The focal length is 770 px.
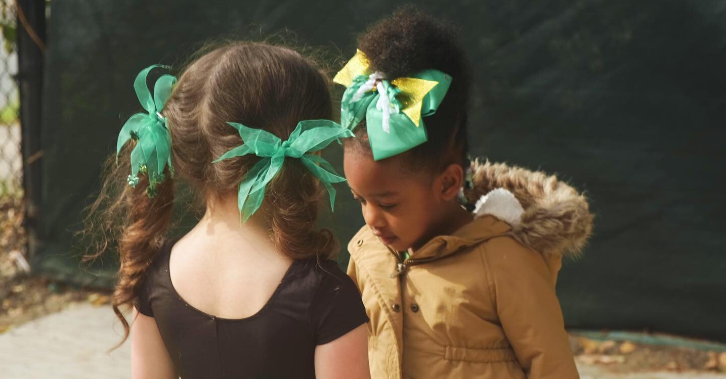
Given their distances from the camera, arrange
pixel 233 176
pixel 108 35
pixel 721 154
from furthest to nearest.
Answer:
1. pixel 108 35
2. pixel 721 154
3. pixel 233 176

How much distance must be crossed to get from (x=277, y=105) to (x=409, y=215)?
1.95 feet

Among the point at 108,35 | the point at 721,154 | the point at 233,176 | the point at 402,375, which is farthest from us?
the point at 108,35

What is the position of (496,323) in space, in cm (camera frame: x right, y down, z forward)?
(36, 36, 206)

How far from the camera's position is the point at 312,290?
1598mm

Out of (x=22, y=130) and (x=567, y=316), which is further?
(x=22, y=130)

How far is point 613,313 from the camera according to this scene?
146 inches

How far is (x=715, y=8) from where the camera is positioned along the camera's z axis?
10.9 ft

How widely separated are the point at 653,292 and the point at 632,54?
112 centimetres

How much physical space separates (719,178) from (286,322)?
2.57m

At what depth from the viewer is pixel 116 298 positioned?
1826 millimetres

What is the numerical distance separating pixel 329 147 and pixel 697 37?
5.73ft

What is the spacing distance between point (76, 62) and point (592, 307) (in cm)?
299

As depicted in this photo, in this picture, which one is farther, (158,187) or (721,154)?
(721,154)

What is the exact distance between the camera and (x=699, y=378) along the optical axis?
11.5ft

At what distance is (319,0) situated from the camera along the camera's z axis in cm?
380

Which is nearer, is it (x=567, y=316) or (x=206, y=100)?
(x=206, y=100)

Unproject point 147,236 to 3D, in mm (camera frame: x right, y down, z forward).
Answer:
(-512, 111, 1826)

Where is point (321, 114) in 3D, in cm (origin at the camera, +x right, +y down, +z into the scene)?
(-9, -17, 173)

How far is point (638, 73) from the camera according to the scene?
3435 millimetres

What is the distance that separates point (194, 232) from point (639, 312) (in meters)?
2.62

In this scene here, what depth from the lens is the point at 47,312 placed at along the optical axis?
4.32 meters

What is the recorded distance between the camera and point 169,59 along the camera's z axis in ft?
13.3
